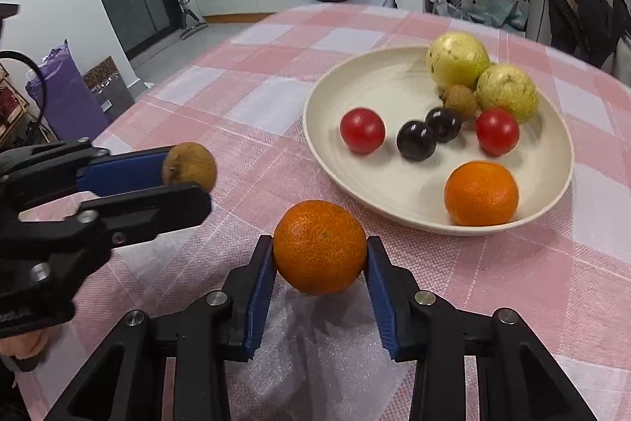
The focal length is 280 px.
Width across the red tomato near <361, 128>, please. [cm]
Approximately 2.7 cm.
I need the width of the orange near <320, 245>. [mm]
Probably around 38 mm.
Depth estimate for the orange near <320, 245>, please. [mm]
It's about 104 mm away.
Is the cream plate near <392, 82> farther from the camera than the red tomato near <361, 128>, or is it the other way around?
The cream plate is more distant.
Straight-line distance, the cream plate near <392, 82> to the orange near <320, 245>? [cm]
Approximately 18.6 cm.
